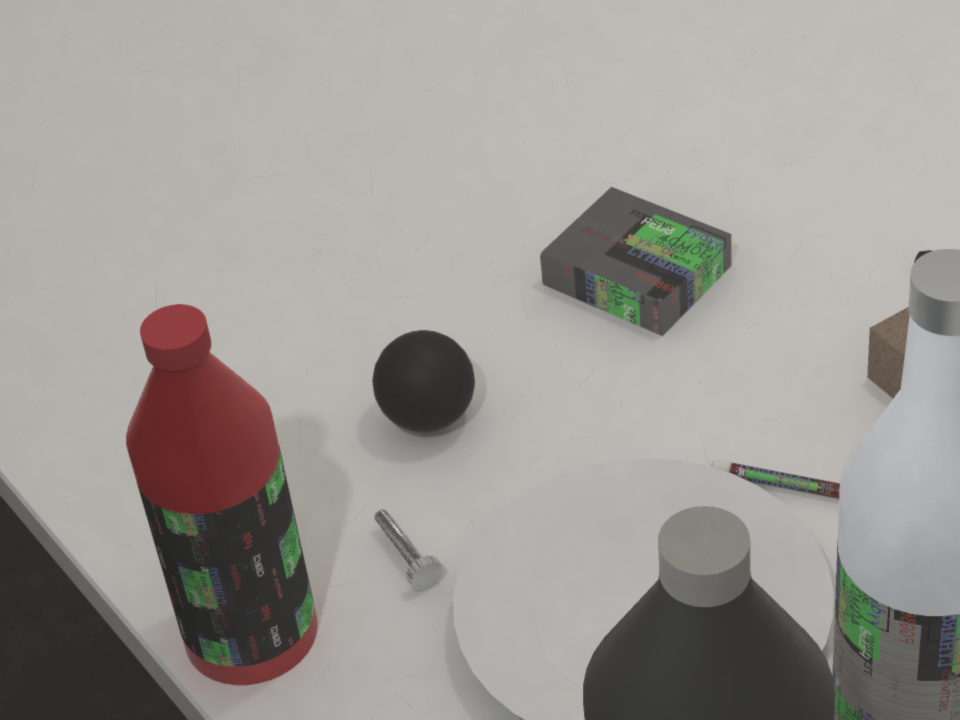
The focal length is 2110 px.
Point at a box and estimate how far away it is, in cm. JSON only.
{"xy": [636, 260], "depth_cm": 122.7}
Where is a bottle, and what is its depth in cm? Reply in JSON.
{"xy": [219, 507], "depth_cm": 96.9}
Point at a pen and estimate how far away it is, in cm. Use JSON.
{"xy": [780, 479], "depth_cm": 111.6}
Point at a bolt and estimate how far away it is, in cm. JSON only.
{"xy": [419, 565], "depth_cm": 107.9}
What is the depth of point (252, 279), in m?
1.286
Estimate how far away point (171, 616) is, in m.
1.094
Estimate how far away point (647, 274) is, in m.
1.217
